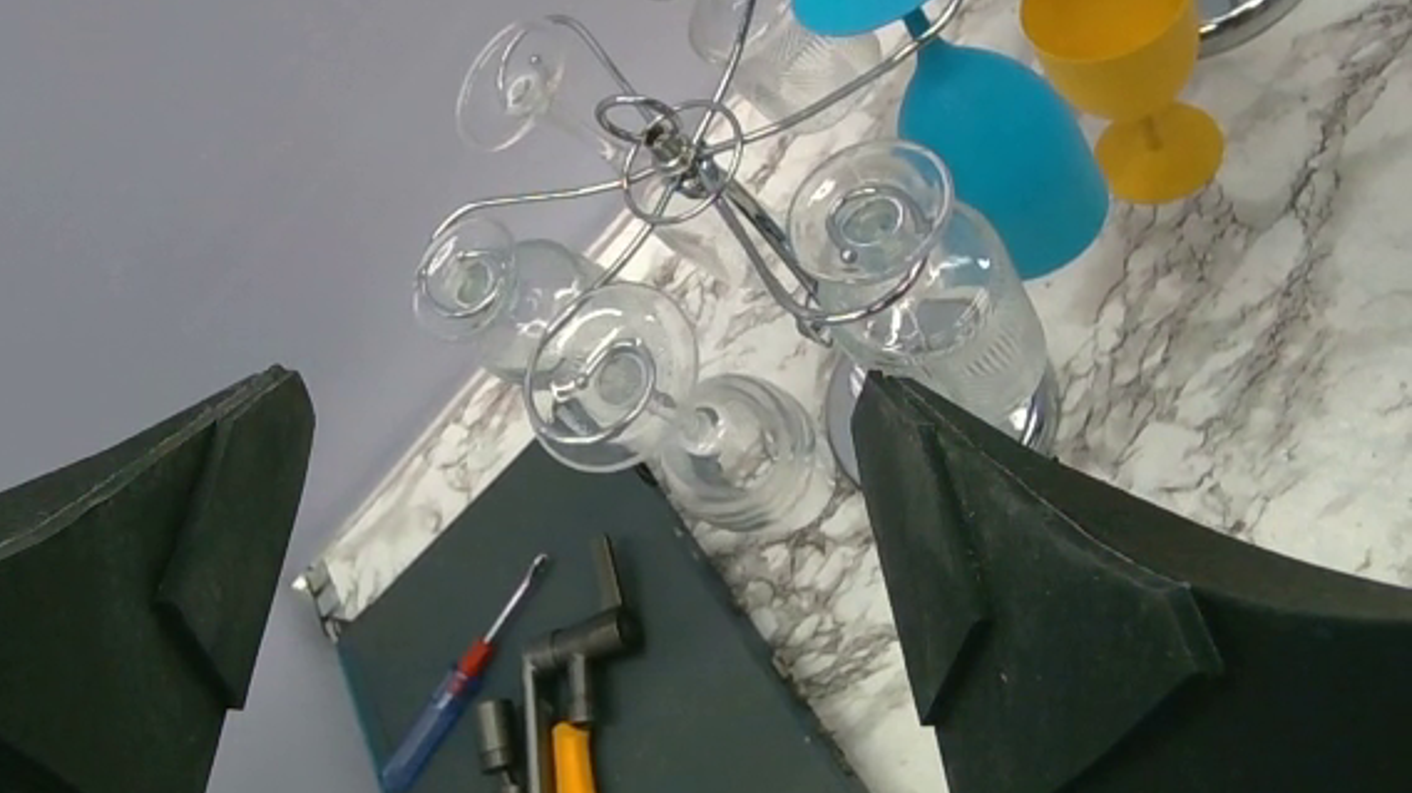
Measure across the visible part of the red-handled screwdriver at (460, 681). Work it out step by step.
Real size ≈ 19.8 cm
Edges: (387, 792), (546, 554)
Apparent size = √((546 - 387)² + (792 - 554)²) = 286 px
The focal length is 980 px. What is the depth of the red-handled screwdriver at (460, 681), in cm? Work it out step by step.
Distance = focal length × real size / apparent size = 980 × 19.8 / 286 = 67.8 cm
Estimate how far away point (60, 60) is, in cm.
59.1
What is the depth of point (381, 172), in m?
0.75
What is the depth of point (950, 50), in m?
0.40
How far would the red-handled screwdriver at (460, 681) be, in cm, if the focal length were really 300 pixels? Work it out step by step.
Distance = focal length × real size / apparent size = 300 × 19.8 / 286 = 20.8 cm
